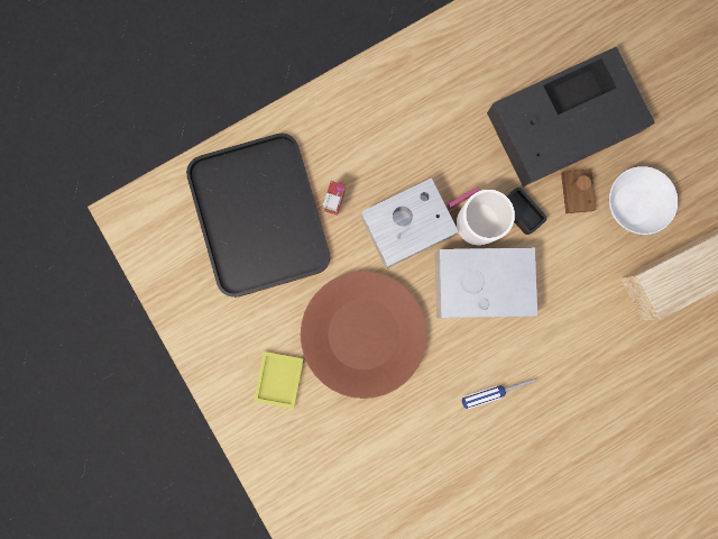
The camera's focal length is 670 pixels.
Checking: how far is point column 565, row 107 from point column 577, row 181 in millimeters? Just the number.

135

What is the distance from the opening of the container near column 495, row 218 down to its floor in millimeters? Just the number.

82

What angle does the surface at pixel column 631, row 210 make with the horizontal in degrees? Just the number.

0

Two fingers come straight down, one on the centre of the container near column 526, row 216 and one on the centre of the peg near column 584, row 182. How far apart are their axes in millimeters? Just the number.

94

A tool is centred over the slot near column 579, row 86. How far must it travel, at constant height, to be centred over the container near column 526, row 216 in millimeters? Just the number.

202

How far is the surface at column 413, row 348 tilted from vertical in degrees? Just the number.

61

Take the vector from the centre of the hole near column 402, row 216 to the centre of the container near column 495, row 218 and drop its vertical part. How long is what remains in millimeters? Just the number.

123

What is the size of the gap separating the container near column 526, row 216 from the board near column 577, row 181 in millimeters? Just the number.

37

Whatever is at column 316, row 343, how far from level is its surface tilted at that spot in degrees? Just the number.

27

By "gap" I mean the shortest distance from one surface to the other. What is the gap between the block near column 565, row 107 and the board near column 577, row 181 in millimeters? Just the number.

6

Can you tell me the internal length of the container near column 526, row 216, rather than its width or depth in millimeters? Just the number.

60

